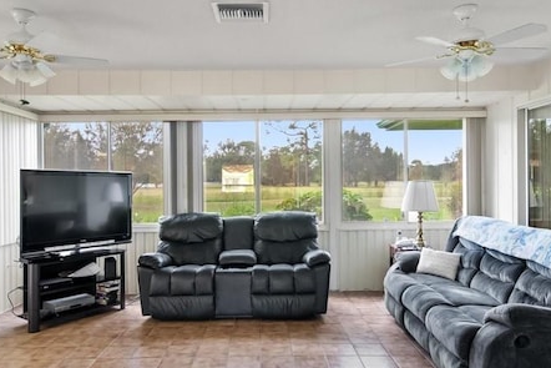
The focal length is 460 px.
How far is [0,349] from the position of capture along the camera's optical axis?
3667 mm

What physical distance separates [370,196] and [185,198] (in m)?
2.31

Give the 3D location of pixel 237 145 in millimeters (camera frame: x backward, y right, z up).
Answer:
(-5689, -481, 484)

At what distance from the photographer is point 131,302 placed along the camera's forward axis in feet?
16.8

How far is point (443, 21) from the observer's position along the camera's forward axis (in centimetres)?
324

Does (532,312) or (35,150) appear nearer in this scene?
(532,312)

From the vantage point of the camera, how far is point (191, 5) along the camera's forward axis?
290cm

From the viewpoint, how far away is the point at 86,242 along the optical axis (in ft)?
15.3

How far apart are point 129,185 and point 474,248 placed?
360cm

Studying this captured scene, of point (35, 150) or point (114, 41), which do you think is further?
point (35, 150)

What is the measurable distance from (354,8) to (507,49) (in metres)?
1.11

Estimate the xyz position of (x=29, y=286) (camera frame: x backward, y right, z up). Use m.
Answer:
(-4.15, -2.28, -0.94)

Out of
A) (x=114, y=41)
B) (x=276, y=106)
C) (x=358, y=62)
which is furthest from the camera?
(x=276, y=106)

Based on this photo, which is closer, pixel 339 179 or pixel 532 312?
pixel 532 312

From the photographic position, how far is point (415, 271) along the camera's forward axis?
440cm

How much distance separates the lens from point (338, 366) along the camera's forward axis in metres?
3.31

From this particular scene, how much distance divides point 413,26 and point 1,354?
405 cm

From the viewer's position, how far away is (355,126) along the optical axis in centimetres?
571

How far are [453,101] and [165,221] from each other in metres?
3.49

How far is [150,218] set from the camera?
5.63 m

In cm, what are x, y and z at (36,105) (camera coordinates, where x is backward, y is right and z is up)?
(-500, -266, 88)

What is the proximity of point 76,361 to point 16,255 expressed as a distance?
2.14 m

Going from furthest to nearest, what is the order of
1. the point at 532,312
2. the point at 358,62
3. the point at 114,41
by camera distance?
the point at 358,62
the point at 114,41
the point at 532,312
